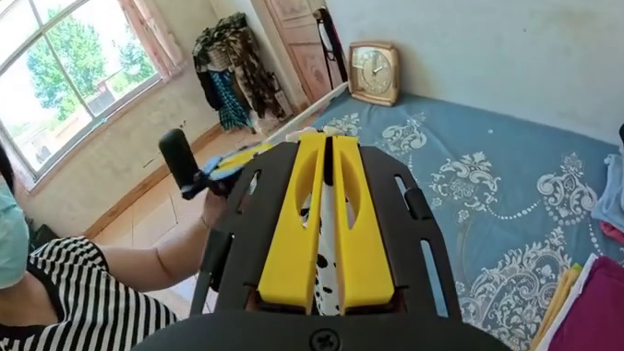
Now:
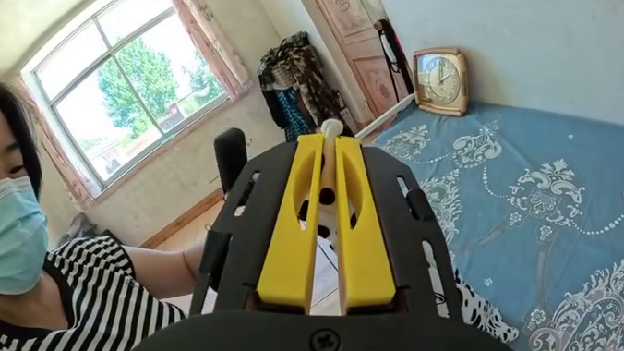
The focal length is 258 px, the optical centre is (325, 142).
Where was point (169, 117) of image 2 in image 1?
[97, 96]
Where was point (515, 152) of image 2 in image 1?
[438, 143]
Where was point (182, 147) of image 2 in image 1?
[113, 131]
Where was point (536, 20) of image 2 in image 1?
[468, 26]
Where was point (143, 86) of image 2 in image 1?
[71, 62]
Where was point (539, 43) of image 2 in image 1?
[468, 46]
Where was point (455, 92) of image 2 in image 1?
[387, 84]
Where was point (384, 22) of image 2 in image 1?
[323, 11]
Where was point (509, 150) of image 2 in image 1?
[433, 140]
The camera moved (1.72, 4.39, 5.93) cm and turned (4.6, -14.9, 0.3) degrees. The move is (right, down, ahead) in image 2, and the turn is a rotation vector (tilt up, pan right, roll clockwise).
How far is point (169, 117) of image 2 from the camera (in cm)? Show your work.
Same point in image 1: (97, 96)
Lens distortion: too large to triangulate
Depth ≈ 332.1 cm
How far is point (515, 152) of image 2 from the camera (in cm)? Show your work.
Same point in image 1: (438, 143)
Lens distortion: too large to triangulate
Depth ≈ 90.4 cm
